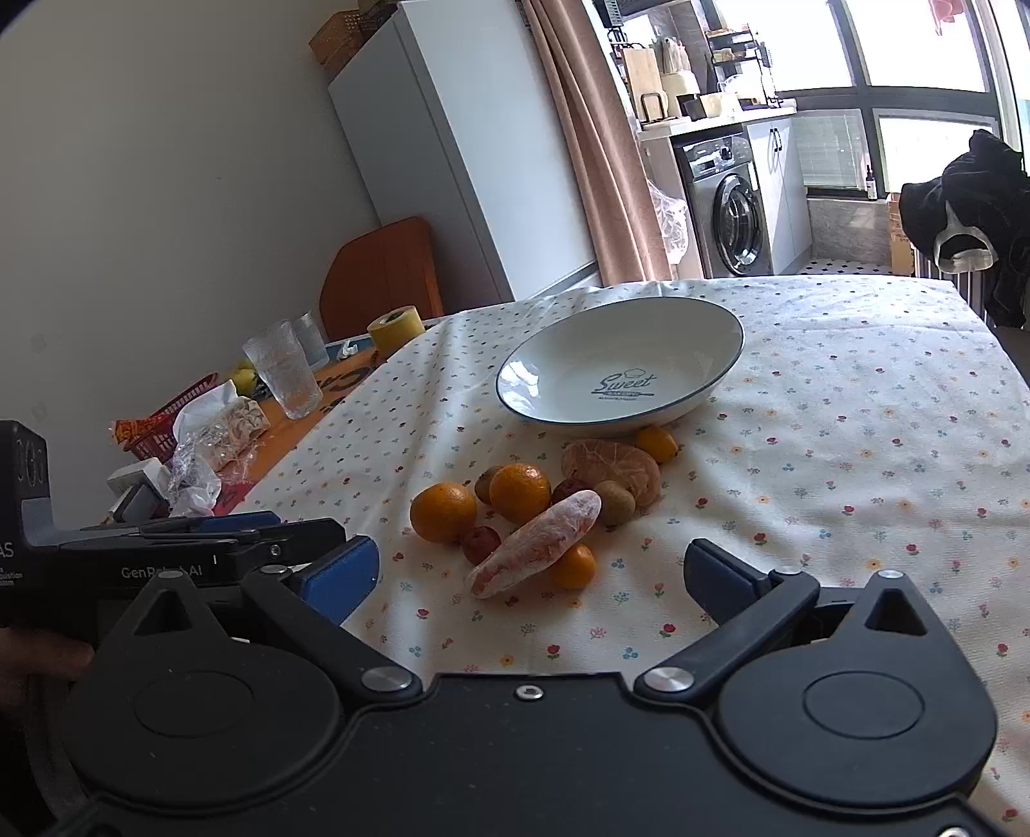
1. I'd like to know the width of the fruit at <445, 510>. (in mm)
44 mm.
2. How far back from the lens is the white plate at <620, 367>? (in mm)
422 mm.
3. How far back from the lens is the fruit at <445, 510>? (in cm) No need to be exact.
30 cm.
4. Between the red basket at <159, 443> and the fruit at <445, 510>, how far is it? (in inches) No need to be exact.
26 in.
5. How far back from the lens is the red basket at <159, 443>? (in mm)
632 mm.
